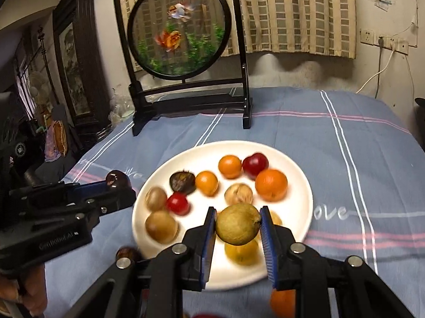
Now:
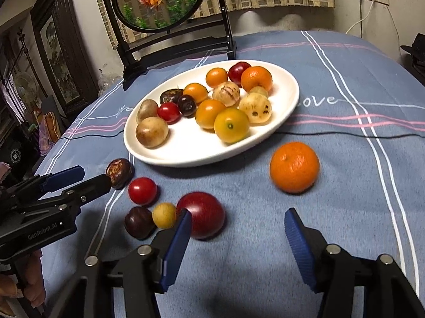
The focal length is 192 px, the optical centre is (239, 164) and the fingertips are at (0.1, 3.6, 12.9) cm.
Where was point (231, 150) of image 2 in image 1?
[239, 284]
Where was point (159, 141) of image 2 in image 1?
[168, 239]
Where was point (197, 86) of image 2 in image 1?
[209, 176]
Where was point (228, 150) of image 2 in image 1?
[236, 284]
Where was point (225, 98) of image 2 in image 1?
[238, 211]
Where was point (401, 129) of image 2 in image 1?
[401, 251]
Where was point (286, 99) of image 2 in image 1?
[298, 213]
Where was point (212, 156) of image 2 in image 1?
[221, 287]
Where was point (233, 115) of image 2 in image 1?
[244, 248]
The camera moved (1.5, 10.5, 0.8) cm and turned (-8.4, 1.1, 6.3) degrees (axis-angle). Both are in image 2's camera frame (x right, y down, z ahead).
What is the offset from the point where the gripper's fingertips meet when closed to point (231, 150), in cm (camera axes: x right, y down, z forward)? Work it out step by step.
Match in image 1: (239, 284)
Lens distortion: too large to triangulate
Estimated depth ~ 17.1 cm
Right of the camera = (x - centre x) * depth / focal length = (231 - 239) * 17.1 / 192 = -0.7 cm
Down from the camera = (y - centre y) * depth / focal length = (150 - 164) * 17.1 / 192 = -1.2 cm
From the fingertips = (right, down, depth) - fingertips = (-0.7, -1.2, 17.1) - (0.1, 3.6, 12.9) = (-0.8, -4.8, 4.2) cm
Is that point where the fingertips would close? no
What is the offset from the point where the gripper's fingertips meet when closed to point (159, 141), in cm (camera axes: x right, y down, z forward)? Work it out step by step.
Match in image 1: (168, 239)
Lens distortion: too large to triangulate
Estimated depth ~ 23.1 cm
Right of the camera ~ -10.3 cm
Down from the camera ~ -2.9 cm
From the fingertips = (right, down, depth) - fingertips = (-10.3, -2.9, 23.1) - (0.1, 3.6, 12.9) = (-10.4, -6.5, 10.2) cm
Is that point where the fingertips would close? no
